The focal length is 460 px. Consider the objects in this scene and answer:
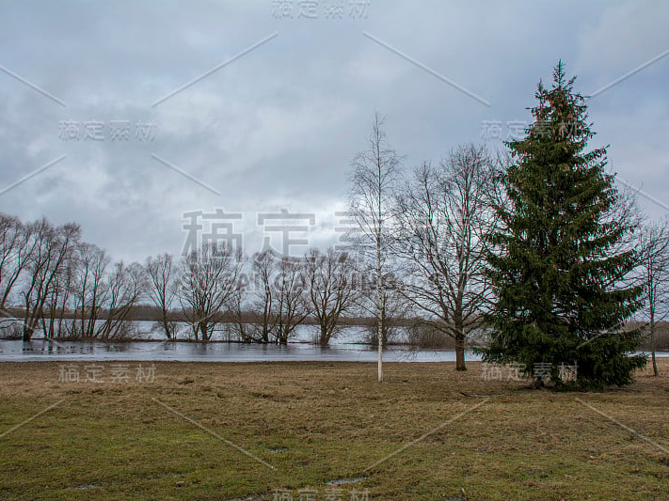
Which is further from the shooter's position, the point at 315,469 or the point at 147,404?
the point at 147,404

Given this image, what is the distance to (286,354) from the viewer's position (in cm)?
3465

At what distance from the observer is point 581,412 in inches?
399

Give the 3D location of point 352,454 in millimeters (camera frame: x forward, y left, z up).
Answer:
(6787, -259, -2992)

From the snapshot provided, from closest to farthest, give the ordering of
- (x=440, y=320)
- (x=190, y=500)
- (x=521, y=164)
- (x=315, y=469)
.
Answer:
(x=190, y=500) < (x=315, y=469) < (x=521, y=164) < (x=440, y=320)

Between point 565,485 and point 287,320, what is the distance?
173 feet

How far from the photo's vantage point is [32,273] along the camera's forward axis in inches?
1853

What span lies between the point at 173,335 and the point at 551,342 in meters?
53.9

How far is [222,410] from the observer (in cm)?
992

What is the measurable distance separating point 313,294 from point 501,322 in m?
39.6

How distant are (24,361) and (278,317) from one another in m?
35.9

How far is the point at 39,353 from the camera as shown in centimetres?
2964

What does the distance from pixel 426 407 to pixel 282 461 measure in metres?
5.33

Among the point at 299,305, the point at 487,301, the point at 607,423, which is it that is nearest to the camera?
the point at 607,423

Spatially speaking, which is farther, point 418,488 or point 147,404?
point 147,404

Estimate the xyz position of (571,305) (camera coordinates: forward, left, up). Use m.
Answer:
(13.89, -6.99, -1.64)

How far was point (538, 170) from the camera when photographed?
14.2 meters

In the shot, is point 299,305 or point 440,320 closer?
point 440,320

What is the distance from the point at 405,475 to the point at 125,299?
57159 millimetres

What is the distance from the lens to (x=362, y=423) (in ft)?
29.5

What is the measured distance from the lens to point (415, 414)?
9.94m

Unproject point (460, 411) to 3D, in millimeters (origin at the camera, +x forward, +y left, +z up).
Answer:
(10352, -2791, -3572)

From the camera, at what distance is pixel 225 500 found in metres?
4.88
